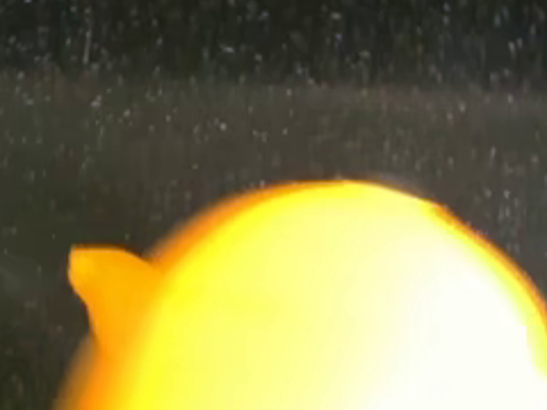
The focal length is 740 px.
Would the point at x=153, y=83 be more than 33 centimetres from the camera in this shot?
nope
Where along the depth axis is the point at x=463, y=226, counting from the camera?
21.9 centimetres
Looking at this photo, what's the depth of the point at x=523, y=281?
21.4 centimetres
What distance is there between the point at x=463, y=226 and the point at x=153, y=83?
10.3 centimetres
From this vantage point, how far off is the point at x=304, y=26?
24.1 centimetres
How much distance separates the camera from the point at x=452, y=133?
23.0 centimetres
